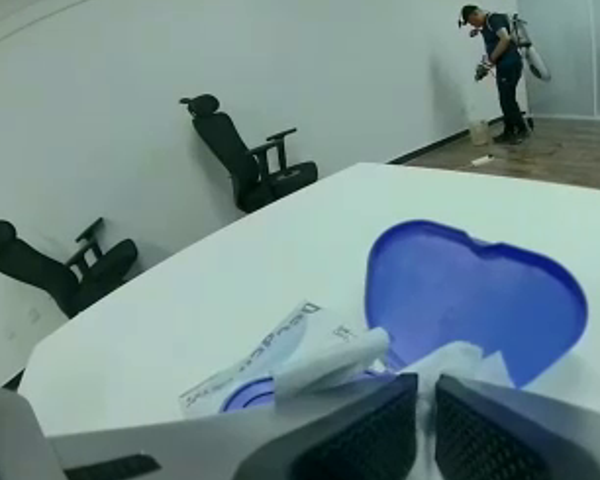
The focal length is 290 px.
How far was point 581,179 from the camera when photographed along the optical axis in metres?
1.362

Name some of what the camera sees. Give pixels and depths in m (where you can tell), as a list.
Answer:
- lid [473, 294]: 0.112 m
- pack [257, 357]

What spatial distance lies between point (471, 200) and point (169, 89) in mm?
2395

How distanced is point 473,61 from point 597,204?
12.851 feet

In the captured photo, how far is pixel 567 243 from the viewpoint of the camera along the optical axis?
14.8 cm

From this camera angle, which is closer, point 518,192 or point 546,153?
point 518,192

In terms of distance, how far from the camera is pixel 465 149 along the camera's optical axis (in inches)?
105.62

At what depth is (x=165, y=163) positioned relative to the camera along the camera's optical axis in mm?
2226

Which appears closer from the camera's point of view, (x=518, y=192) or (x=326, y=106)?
(x=518, y=192)

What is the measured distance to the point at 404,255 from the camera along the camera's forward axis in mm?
142

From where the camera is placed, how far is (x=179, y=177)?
7.484 ft

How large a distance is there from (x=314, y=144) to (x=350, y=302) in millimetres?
2518

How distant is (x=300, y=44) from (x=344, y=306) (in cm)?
267.1

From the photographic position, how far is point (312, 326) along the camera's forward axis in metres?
0.166

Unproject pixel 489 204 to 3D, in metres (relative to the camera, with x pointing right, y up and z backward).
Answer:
(0.171, 0.034, -0.234)

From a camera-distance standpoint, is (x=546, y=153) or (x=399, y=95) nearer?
(x=546, y=153)

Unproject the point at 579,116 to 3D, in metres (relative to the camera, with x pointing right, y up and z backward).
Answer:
(3.457, 1.716, -2.502)

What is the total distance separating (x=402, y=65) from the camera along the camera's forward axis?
264.2 cm
